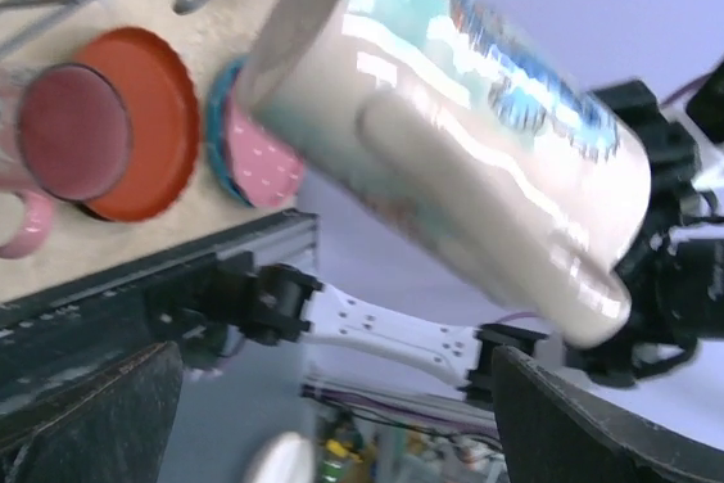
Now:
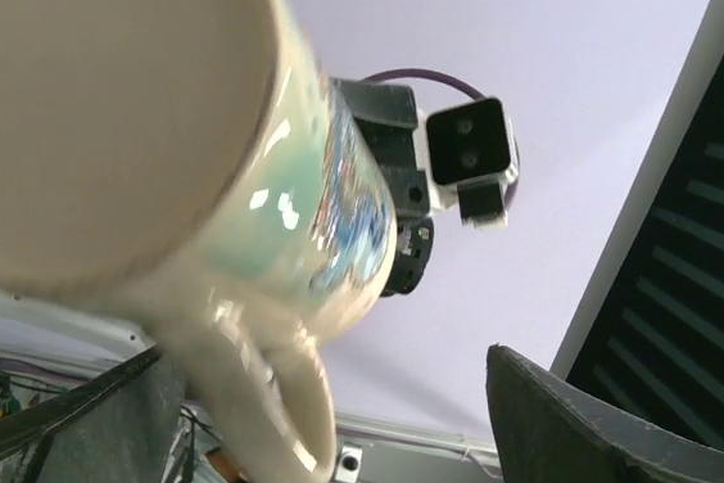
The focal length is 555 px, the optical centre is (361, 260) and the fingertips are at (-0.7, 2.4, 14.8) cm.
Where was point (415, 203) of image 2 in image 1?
[674, 145]
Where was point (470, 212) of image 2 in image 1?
out of view
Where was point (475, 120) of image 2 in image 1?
out of view
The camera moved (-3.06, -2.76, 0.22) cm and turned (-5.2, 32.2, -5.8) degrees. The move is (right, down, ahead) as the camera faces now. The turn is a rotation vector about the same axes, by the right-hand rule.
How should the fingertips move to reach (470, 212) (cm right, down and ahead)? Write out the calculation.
In image 1: out of view, so can't triangulate
Depth by eye: about 29.4 cm
Right of the camera = (x - centre x) * depth / focal length = (470 - 361) * 29.4 / 555 = 5.8 cm
Down from the camera = (y - centre y) * depth / focal length = (212 - 260) * 29.4 / 555 = -2.5 cm
Offset = (right, down, depth) - fingertips = (5.8, -2.5, 29.4) - (-0.7, 2.4, 14.8) = (6.5, -4.9, 14.6) cm
Between the fingers? no
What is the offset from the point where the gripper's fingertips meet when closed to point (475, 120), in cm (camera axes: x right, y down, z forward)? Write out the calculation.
In image 1: out of view, so can't triangulate
Depth by eye: about 28.6 cm
Right of the camera = (x - centre x) * depth / focal length = (475 - 361) * 28.6 / 555 = 5.9 cm
Down from the camera = (y - centre y) * depth / focal length = (120 - 260) * 28.6 / 555 = -7.2 cm
Offset = (right, down, depth) - fingertips = (5.9, -7.2, 28.6) - (-0.7, 2.4, 14.8) = (6.6, -9.6, 13.8) cm
Between the fingers? no
